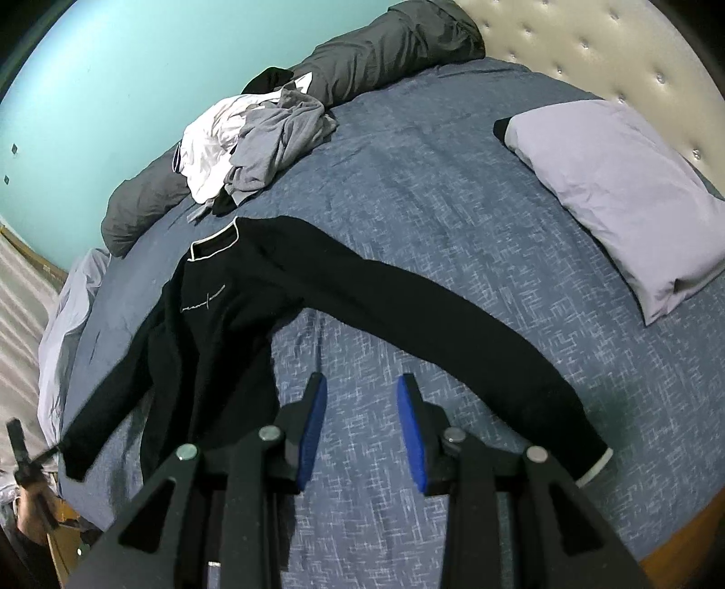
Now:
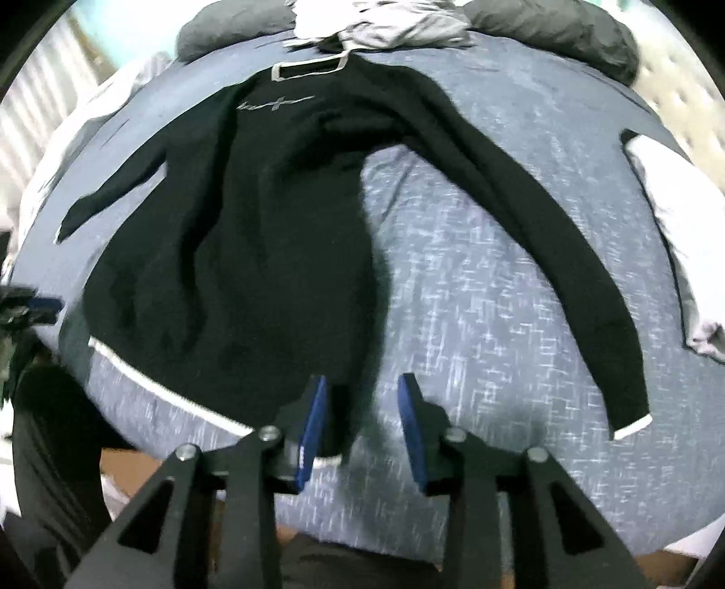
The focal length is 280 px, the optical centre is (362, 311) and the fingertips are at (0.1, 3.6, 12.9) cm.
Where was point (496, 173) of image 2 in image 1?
[387, 294]
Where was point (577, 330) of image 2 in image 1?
[505, 413]
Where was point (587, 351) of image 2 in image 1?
[522, 426]
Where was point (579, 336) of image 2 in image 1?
[510, 417]
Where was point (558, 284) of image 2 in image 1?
[473, 381]
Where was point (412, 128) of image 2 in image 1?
[308, 285]
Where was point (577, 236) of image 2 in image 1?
[480, 313]
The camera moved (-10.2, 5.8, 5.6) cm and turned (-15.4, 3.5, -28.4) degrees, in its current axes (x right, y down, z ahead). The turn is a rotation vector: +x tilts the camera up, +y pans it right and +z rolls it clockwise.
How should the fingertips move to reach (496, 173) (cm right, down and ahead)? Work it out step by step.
In image 1: (387, 294)
Lens distortion: too large to triangulate
Estimated depth: about 21.2 cm
Right of the camera: about 12.2 cm
Down from the camera: about -12.7 cm
From the fingertips = (right, down, depth) - fingertips = (12.2, -12.7, 21.2) - (0.1, 3.6, 12.9) = (12.1, -16.3, 8.3) cm
If I closed now, would that point be between the fingertips? no
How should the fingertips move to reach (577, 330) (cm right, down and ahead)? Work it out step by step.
In image 1: (505, 413)
Lens distortion: too large to triangulate
Estimated depth: about 16.5 cm
Right of the camera: about 16.2 cm
Down from the camera: about 1.4 cm
From the fingertips = (right, down, depth) - fingertips = (16.2, 1.4, 16.5) - (0.1, 3.6, 12.9) = (16.1, -2.2, 3.6) cm
If I closed now, would that point be between the fingertips? no
